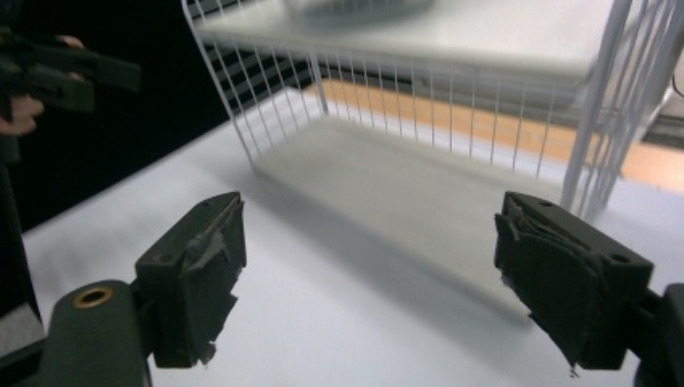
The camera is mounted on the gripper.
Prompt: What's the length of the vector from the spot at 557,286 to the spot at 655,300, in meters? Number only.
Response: 0.016

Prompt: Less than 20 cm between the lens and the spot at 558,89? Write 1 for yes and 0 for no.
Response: 1

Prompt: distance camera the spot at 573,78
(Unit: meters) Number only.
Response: 0.146

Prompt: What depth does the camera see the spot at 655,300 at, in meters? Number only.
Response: 0.064

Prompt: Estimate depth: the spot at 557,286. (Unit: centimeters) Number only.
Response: 7.5

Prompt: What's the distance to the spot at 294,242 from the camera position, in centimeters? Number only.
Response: 38.6

